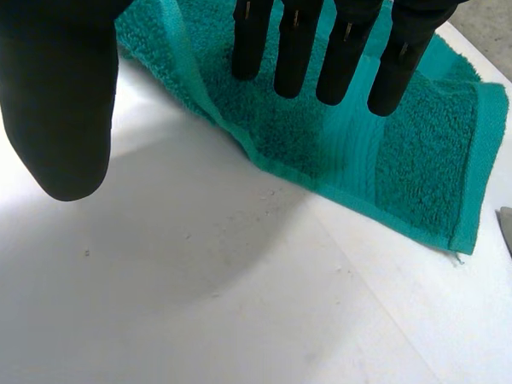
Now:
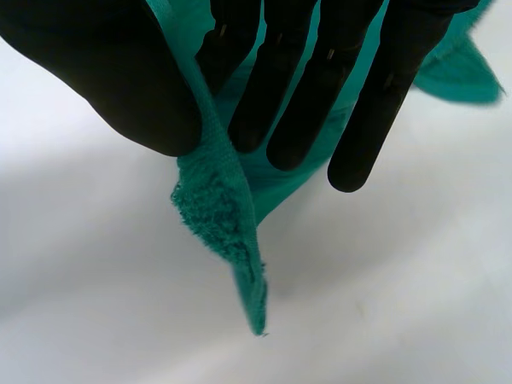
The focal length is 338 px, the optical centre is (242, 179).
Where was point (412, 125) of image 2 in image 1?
[355, 258]
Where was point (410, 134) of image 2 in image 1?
[357, 275]
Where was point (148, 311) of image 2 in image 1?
out of view
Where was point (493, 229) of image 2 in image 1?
out of view
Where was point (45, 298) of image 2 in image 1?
out of view
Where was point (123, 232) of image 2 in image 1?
out of view
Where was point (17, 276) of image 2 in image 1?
out of view
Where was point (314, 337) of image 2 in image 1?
out of view
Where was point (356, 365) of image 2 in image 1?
out of view
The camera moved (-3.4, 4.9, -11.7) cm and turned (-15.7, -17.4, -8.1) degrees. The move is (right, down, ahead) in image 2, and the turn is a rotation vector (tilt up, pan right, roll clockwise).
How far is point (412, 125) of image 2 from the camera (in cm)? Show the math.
Same point in image 1: (355, 258)
Lens distortion: small
With the camera's turn undone = (355, 258) rotated by (15.7, 17.4, 8.1) degrees = (472, 193)
Parallax in y = 193 − 125 = 68 px
Pixels from centre = 193 − 179 = 14 px
Depth = (focal length × move down − pixels from centre × move ahead) / parallax = (338 × 4.9 − 14 × (-11.7)) / 68 = (1656.2 − (-163.8)) / 68 = 1820 / 68 = 26.8 cm
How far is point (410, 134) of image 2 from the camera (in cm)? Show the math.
Same point in image 1: (357, 275)
Lens distortion: small
With the camera's turn undone = (357, 275) rotated by (15.7, 17.4, 8.1) degrees = (469, 211)
Parallax in y = 211 − 134 = 77 px
Pixels from centre = 211 − 179 = 32 px
Depth = (focal length × move down − pixels from centre × move ahead) / parallax = (338 × 4.9 − 32 × (-11.7)) / 77 = (1656.2 − (-374.4)) / 77 = 2030.6 / 77 = 26.4 cm
